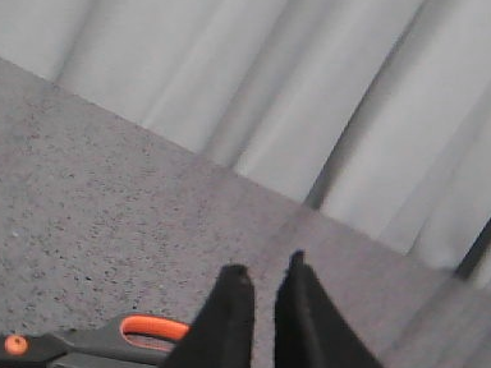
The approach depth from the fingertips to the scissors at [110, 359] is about 155 mm.
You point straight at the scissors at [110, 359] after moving 75 mm to the left and 142 mm down.
